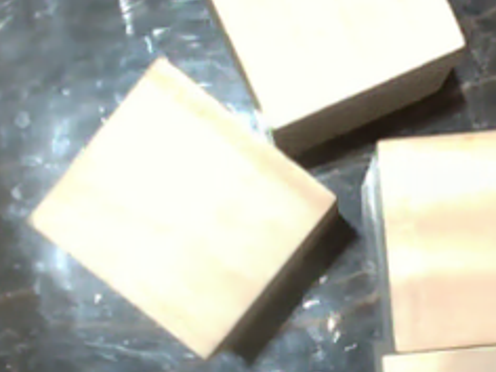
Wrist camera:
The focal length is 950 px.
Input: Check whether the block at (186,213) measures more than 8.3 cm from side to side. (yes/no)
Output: No
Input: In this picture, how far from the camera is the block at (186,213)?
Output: The depth is 255 mm.
